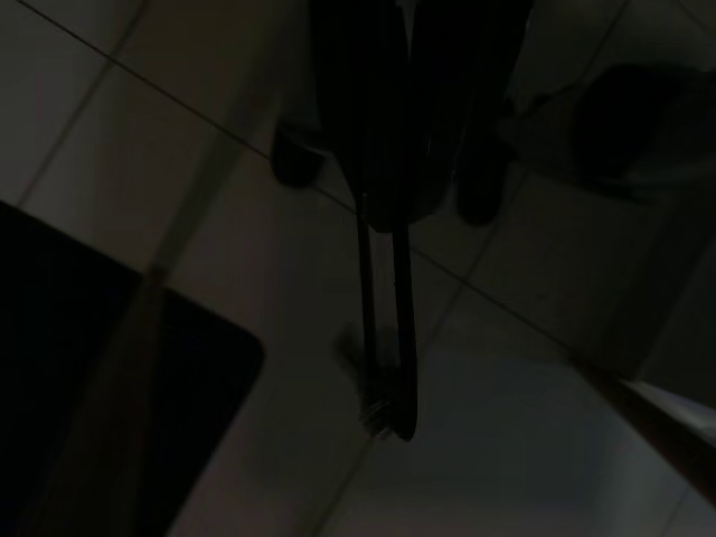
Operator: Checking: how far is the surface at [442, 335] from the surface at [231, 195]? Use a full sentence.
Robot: The surface at [231, 195] lies at a distance from the surface at [442, 335] of about 35.6cm.
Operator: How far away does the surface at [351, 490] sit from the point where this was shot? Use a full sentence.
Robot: The image puts the surface at [351, 490] at a depth of 68.2cm.
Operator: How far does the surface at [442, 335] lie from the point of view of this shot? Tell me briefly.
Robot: The camera is separated from the surface at [442, 335] by 65.8cm.
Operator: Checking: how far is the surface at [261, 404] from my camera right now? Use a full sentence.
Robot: The estimated depth of the surface at [261, 404] from the camera is 65.1cm.
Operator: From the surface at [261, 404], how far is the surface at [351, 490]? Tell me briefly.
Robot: Straight-line distance, the surface at [261, 404] to the surface at [351, 490]: 19.3cm.
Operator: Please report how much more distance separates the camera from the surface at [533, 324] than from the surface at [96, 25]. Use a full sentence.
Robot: The surface at [533, 324] sits deeper in the scene than the surface at [96, 25], by 10.2cm.
